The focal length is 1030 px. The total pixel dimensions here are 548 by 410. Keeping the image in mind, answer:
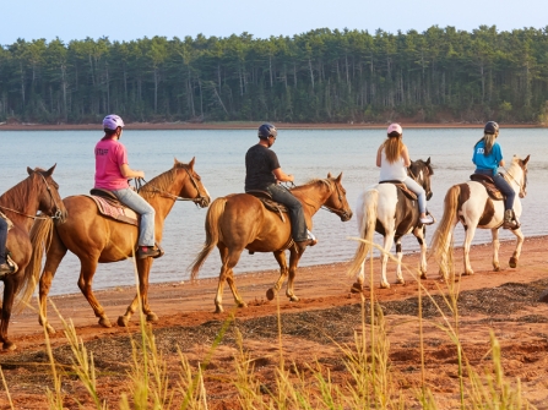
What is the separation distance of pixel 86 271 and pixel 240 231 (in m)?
2.23

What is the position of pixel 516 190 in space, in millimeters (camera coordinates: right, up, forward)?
(4200, 259, 17615)

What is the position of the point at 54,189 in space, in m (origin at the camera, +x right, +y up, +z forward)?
(-2.65, 0.19, 12.66)

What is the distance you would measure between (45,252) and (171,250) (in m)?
11.7

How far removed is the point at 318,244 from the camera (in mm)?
25402

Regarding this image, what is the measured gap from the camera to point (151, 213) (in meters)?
13.5

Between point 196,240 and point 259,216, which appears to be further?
point 196,240

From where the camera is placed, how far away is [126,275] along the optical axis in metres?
20.4

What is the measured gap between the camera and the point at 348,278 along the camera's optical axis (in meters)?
18.5

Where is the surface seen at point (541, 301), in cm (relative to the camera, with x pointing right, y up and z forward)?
(351, -127, 1328)

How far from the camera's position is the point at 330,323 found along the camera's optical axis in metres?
12.3

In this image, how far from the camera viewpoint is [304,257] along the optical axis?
897 inches

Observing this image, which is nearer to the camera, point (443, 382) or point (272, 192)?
point (443, 382)

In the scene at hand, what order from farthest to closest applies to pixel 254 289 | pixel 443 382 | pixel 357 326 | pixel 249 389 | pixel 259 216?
pixel 254 289 > pixel 259 216 > pixel 357 326 > pixel 443 382 > pixel 249 389

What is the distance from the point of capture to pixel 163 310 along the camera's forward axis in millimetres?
15707

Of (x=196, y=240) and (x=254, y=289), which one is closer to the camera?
(x=254, y=289)

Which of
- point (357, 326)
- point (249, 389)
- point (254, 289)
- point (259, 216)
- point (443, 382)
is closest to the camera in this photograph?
point (249, 389)

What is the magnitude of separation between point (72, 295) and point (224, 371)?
908 cm

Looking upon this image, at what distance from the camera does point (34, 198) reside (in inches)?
488

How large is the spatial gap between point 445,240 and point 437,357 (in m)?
5.88

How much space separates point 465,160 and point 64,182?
82.7 feet

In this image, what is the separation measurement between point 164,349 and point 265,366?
1.60m

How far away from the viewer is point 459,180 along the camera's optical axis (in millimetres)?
44993
